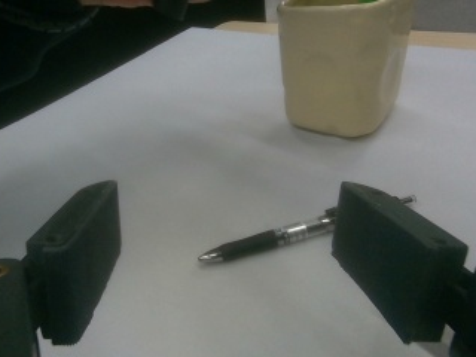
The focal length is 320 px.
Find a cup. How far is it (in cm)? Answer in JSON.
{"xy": [342, 36], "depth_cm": 22.4}
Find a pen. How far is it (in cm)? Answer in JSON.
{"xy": [280, 237], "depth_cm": 21.4}
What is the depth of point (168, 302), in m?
0.208
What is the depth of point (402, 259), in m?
0.073
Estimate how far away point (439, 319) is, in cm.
7.0
